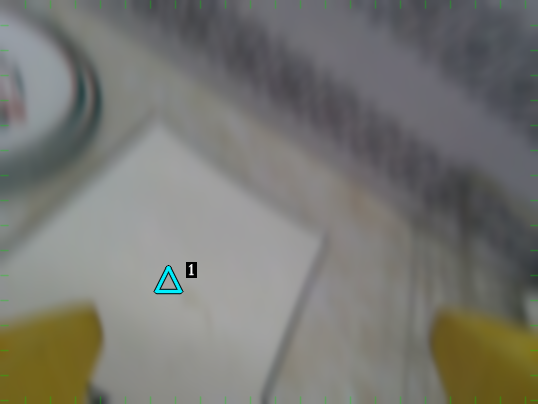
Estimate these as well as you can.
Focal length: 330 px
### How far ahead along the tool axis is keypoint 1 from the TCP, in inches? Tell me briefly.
6.1 inches ahead.

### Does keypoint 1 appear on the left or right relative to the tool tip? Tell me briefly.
Confirmed: left.

